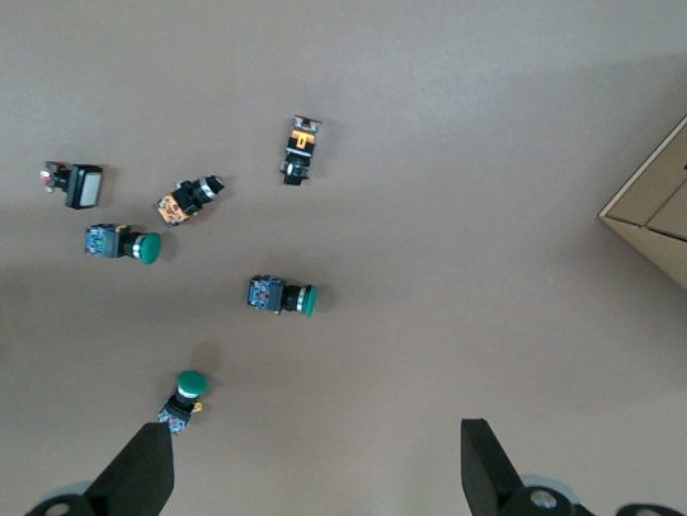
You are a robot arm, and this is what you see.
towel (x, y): No towel visible
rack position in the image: Not in the image
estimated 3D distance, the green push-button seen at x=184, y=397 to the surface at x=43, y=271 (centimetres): 23.5
